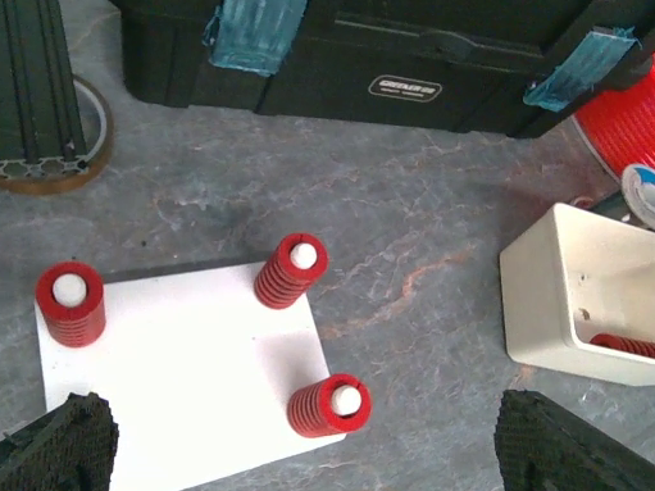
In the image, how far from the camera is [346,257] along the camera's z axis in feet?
1.226

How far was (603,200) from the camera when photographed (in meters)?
0.461

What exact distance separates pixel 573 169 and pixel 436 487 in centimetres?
35.2

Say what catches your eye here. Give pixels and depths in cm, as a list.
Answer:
- white plate [186, 390]: 27.9 cm

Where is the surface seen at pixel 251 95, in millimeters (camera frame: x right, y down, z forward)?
(-54, -110, 378)

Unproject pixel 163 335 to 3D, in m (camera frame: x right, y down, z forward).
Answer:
(-0.093, 0.052, 0.287)

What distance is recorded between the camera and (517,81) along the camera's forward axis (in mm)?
398

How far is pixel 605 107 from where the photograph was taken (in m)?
0.519

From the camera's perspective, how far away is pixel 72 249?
30.5 cm

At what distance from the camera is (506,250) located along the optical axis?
0.416m

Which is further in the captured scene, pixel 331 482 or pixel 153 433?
pixel 331 482

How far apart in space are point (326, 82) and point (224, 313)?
0.182 metres

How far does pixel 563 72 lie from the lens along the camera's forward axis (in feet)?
1.272

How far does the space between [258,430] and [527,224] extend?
0.307 metres

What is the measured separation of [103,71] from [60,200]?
111 mm

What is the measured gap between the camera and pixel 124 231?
322 mm

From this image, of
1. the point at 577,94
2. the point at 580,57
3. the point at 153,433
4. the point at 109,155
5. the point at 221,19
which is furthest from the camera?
the point at 577,94

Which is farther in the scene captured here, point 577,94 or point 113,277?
point 577,94
